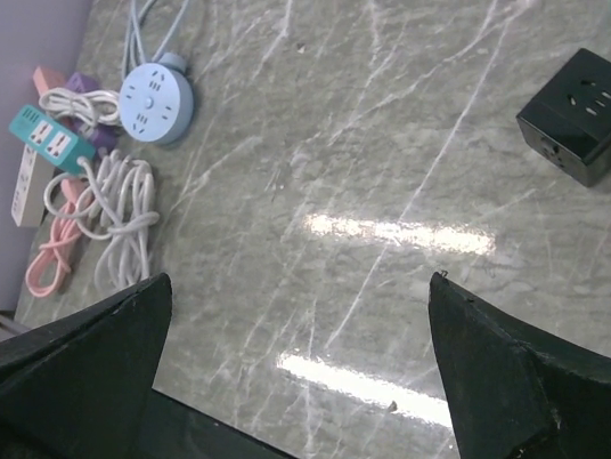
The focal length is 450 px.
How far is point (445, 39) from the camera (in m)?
0.41
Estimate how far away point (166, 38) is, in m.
0.63
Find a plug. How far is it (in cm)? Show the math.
Location: (51, 141)
Edge pixels: (41, 155), (61, 125)
Size in pixels = √((61 - 41)² + (155 - 125)²) = 36 px
Physical size ≈ 4.8 cm
Distance = focal length · physical size / size in pixels = 450 · 4.8 / 36 = 60.0 cm
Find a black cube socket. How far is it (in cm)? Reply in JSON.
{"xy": [594, 110], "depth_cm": 28.0}
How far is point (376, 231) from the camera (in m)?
0.41
